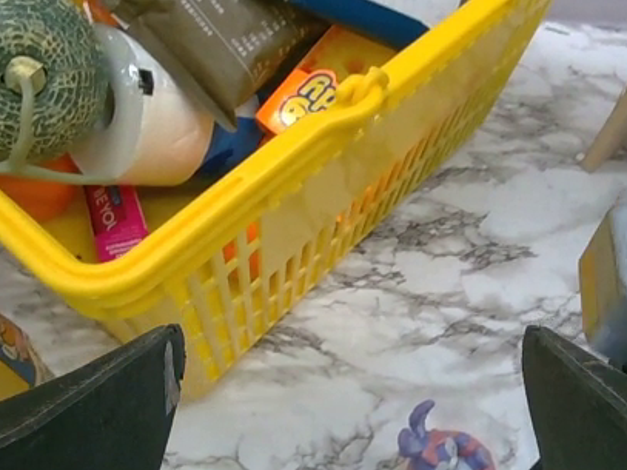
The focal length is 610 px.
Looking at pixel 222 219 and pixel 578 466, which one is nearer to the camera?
pixel 578 466

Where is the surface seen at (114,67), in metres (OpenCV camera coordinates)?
(-0.126, -0.107, 0.407)

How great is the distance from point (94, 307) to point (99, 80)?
22.3 centimetres

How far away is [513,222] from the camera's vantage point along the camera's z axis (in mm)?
534

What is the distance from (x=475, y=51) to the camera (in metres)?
0.385

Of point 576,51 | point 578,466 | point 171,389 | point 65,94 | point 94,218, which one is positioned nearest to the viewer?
point 578,466

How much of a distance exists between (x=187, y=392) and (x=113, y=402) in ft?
1.000

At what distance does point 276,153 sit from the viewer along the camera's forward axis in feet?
0.805

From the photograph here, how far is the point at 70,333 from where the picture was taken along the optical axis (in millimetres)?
460

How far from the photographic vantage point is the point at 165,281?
0.227 m

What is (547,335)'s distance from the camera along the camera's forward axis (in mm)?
129

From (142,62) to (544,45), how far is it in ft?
1.546

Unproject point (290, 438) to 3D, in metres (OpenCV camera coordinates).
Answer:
(-0.016, 0.143, 0.422)

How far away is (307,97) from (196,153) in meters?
0.090

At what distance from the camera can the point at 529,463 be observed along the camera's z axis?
415 mm

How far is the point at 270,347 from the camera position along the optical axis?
45.9 centimetres

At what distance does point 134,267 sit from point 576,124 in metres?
0.533

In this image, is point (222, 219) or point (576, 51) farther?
point (576, 51)

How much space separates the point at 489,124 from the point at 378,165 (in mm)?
263

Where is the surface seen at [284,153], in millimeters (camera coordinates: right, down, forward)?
(-11, -32, 246)

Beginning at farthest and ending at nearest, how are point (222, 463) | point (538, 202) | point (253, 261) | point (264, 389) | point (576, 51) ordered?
1. point (576, 51)
2. point (538, 202)
3. point (264, 389)
4. point (222, 463)
5. point (253, 261)

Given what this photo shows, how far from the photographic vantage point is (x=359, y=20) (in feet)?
1.318

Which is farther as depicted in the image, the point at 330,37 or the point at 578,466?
the point at 330,37
